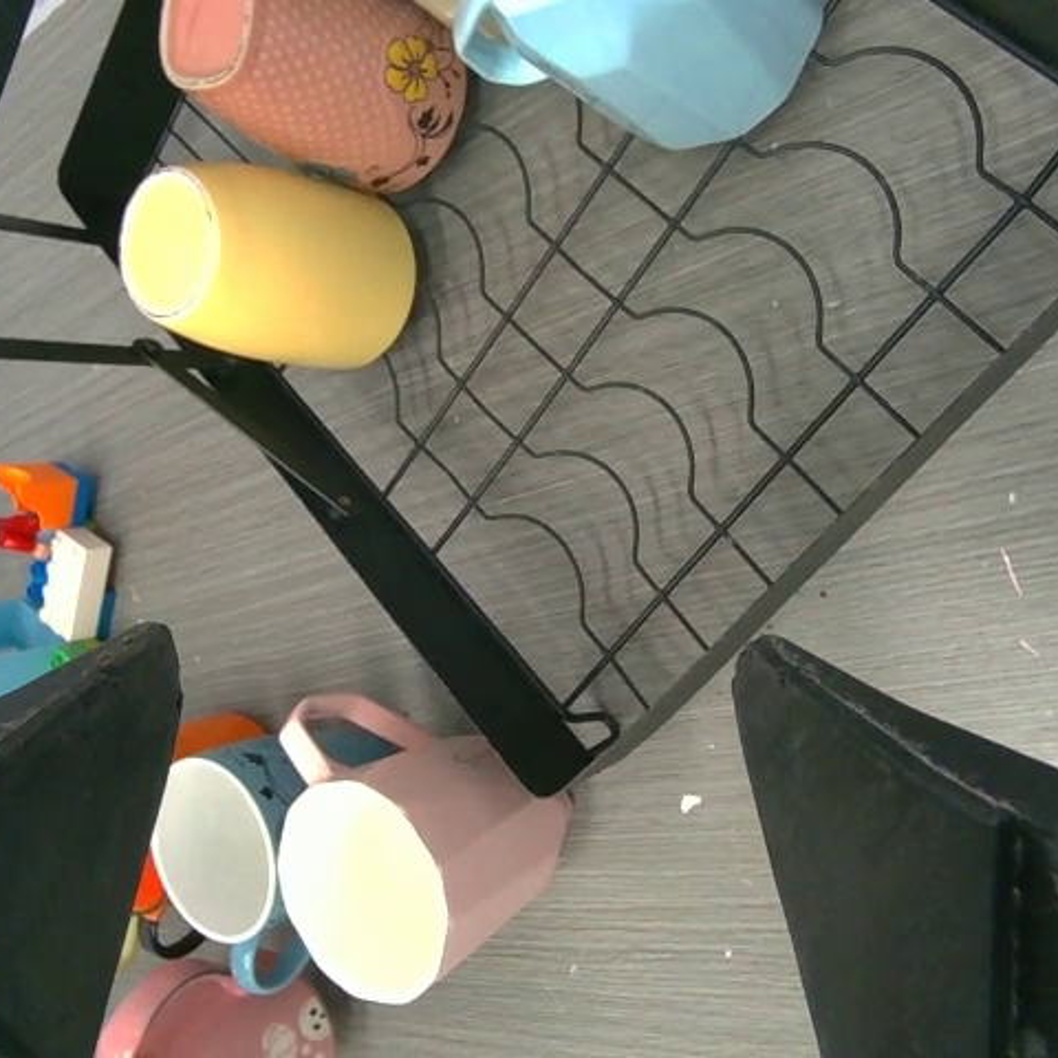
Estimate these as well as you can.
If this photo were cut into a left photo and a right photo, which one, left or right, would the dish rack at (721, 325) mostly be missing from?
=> left
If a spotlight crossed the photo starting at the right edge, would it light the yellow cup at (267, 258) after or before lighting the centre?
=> after
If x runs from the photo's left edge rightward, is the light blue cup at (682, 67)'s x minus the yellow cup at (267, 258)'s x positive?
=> yes
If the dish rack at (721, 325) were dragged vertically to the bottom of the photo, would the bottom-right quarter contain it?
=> yes
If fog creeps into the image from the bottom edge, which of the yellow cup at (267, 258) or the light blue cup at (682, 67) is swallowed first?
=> the yellow cup
